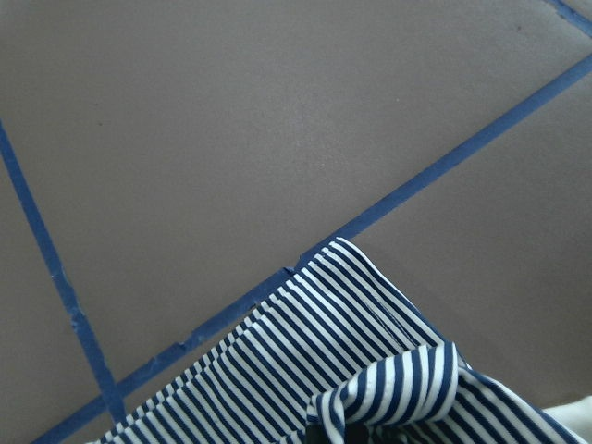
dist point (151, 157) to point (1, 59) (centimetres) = 19.6
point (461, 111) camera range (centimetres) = 28.8
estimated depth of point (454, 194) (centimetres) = 26.6
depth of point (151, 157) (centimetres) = 31.2
